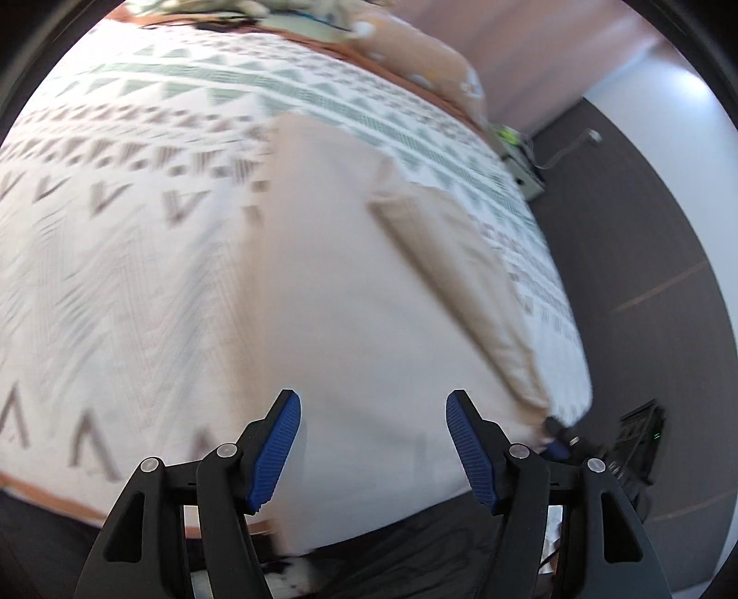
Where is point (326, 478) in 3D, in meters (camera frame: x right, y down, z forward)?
(-0.026, 0.093, 0.147)

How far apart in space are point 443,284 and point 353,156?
172 millimetres

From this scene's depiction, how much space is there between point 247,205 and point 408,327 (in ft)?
0.582

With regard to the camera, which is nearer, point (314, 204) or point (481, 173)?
point (314, 204)

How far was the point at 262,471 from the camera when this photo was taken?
0.071 metres

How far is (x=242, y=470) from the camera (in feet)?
0.218

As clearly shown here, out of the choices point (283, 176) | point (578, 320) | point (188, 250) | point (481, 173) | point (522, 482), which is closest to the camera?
point (522, 482)

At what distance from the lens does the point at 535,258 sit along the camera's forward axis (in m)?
0.594

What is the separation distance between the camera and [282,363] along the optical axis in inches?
6.49

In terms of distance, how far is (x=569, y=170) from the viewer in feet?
4.106

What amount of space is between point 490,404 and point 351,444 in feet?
0.512

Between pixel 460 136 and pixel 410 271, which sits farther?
pixel 460 136

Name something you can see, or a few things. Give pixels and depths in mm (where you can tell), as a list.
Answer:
- small bedside cabinet (526, 170): 1306 mm
- white zigzag-patterned bedspread (115, 230)
- dark floor (646, 230)
- large beige garment (369, 300): 214 mm

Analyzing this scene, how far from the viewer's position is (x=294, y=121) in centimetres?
26.0

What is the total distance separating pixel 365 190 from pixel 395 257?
7.8cm

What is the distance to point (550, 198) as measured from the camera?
1.387m

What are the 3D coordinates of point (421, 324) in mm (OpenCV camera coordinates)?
(43, 4, 237)

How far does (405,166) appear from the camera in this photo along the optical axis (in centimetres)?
41.3
